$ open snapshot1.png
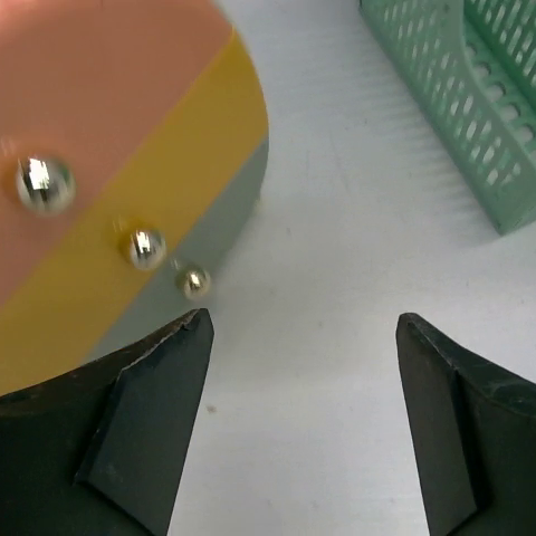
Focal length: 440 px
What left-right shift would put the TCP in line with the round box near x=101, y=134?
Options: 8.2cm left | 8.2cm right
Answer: 8.2cm left
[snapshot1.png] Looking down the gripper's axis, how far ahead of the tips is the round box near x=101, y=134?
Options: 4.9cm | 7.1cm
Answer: 7.1cm
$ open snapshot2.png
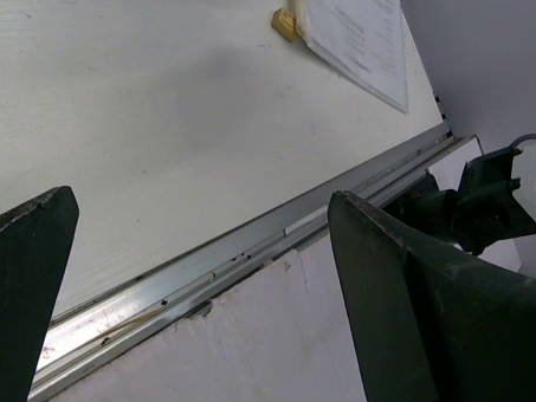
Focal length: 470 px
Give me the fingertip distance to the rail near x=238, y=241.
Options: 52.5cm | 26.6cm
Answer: 26.6cm
